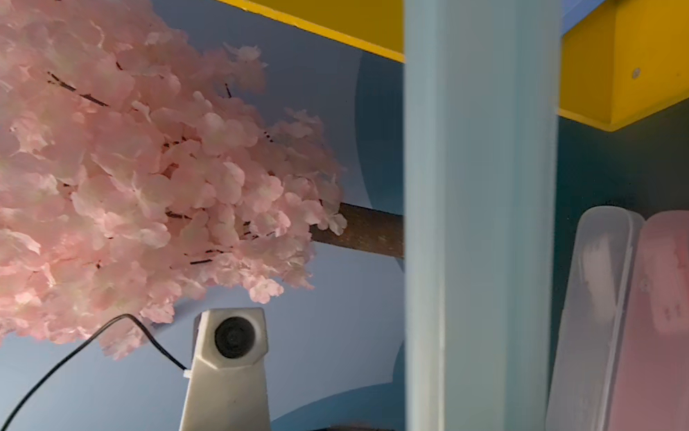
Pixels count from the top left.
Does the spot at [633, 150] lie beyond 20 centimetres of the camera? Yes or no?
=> yes
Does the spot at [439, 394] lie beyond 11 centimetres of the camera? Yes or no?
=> no
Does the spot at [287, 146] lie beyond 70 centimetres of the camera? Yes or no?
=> no
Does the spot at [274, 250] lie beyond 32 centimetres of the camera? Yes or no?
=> yes
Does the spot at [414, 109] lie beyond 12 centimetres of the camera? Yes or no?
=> no
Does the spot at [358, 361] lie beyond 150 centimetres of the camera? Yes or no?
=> no
